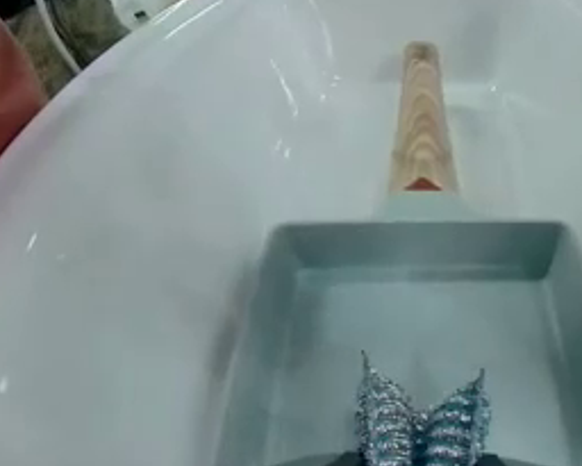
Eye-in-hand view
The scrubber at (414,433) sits 8.6cm from the camera.
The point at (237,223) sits 22.2cm from the camera.
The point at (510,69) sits 24.7cm from the camera.
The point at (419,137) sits 19.2cm from the camera.
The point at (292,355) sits 17.8cm from the camera.
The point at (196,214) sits 20.5cm from the camera.
